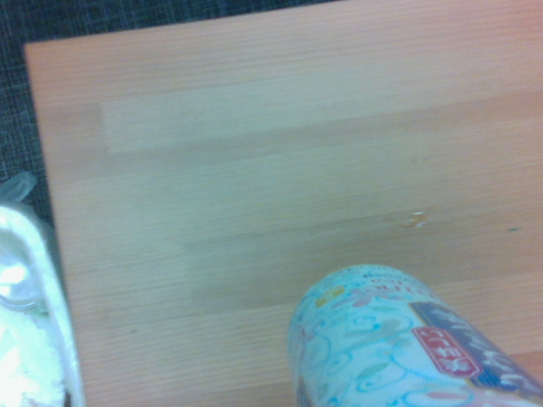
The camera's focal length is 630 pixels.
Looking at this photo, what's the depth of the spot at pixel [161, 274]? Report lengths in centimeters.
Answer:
Around 35.4 centimeters.
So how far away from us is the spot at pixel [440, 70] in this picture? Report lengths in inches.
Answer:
Close to 14.2 inches.
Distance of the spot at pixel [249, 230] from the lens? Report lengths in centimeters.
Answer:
I'd say 35.6 centimeters.
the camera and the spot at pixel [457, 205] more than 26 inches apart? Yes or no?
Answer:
No
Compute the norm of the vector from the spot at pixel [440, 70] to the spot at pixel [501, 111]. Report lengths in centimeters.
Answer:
~4.1 centimeters
